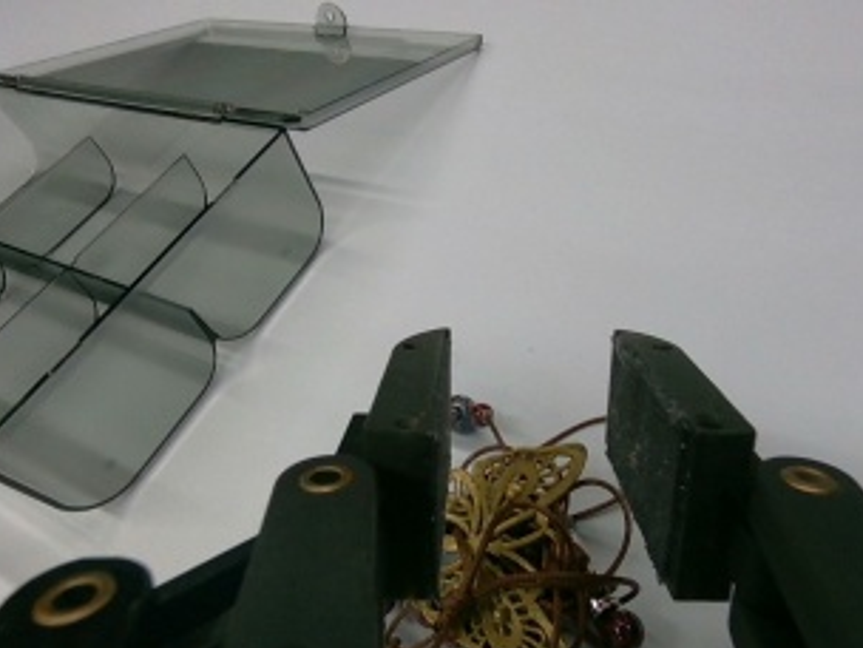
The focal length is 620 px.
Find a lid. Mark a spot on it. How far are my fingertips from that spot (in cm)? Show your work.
Where the fingertips would meet: at (527, 376), depth ≈ 11.2 cm
Lid: at (132, 75), depth ≈ 25.1 cm
Ahead = object depth - fingertip depth = 25.1 - 11.2 = 13.9 cm
Right of the fingertips ≈ -15.1 cm
Down from the fingertips ≈ -11.5 cm
Total distance = √(ahead² + right² + down²) = √(13.9² + (-15.1)² + (-11.5)²) = 23.5 cm
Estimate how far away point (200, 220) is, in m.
0.17
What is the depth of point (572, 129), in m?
0.23
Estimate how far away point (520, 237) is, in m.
0.21
